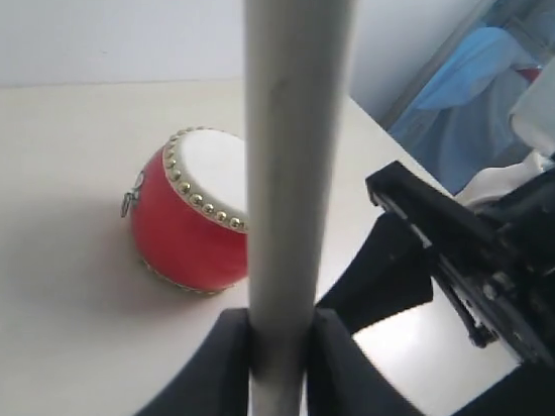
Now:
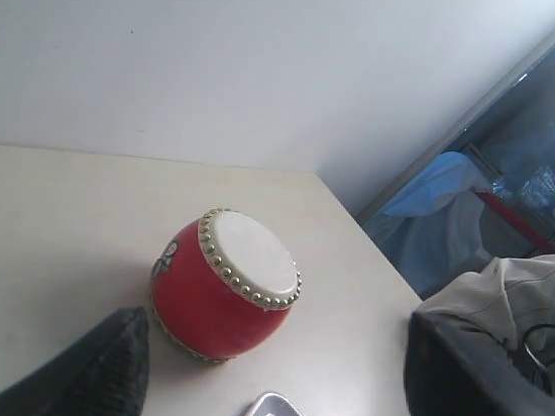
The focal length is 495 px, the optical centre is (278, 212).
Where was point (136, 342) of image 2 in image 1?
on the gripper
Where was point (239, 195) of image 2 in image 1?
[235, 110]
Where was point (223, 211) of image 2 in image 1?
[193, 130]
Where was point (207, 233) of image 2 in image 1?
[172, 158]
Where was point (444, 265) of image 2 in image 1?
[487, 154]
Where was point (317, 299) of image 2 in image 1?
[329, 211]
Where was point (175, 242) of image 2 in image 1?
[142, 173]
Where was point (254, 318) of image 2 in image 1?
[239, 245]
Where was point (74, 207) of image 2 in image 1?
[37, 147]
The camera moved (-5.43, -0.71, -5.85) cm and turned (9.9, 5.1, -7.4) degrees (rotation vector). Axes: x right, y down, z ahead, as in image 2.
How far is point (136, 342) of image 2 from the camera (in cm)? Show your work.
Same point in image 1: it moves with the camera, so can't triangulate
Estimated depth ≈ 10.7 cm
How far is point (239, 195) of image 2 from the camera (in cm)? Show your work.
Same point in image 1: (235, 110)
Lens distortion: small
Without the rotation = (235, 110) rotated by (-9.9, -5.1, 7.4) degrees = (200, 189)
Shift in x = 200 − 239 = -39 px
Pixels from centre = 200 − 278 = -78 px
Depth = (focal length × move right − pixels from centre × move ahead) / shift = (495 × (-5.43) − (-78) × (-5.85)) / (-39) = (-2687.85 − 456.3) / (-39) = -3144.15 / (-39) = 80.6 cm
